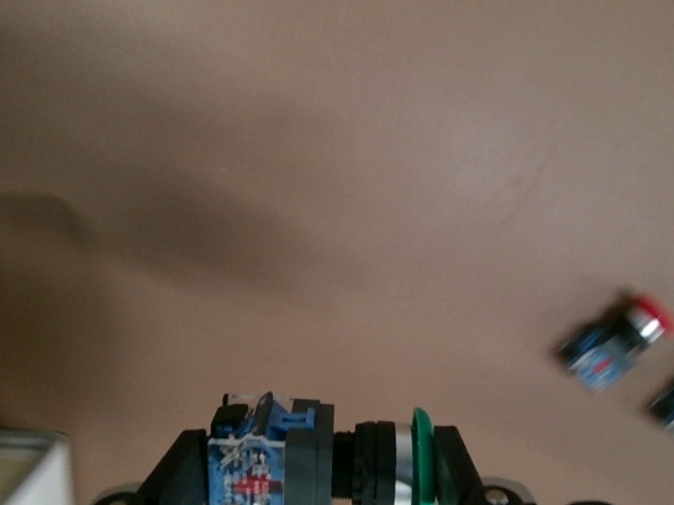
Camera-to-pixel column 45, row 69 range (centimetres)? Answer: 33.2 centimeters
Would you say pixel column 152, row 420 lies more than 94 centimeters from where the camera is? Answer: No
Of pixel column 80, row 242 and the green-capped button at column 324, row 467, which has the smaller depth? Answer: The green-capped button at column 324, row 467
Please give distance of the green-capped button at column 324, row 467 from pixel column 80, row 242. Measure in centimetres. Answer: 29.6 centimeters
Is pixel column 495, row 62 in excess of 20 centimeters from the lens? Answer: Yes
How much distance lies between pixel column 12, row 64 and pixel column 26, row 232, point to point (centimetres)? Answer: 11.6 centimeters
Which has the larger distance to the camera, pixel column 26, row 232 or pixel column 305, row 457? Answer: Pixel column 26, row 232
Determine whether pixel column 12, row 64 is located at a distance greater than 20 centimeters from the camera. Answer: Yes
